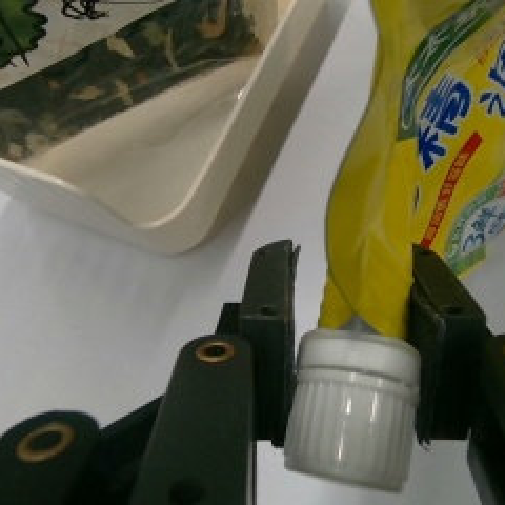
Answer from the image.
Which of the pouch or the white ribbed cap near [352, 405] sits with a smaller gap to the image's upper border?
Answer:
The pouch
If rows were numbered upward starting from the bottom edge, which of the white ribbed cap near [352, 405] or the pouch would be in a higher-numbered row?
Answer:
The pouch
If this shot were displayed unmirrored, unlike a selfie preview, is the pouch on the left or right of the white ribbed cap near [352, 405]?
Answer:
Right
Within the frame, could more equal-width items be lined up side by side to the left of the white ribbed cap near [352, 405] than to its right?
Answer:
Yes
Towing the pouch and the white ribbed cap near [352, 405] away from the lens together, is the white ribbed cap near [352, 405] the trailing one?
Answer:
Yes
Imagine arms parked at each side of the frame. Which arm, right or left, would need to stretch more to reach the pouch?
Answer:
Left
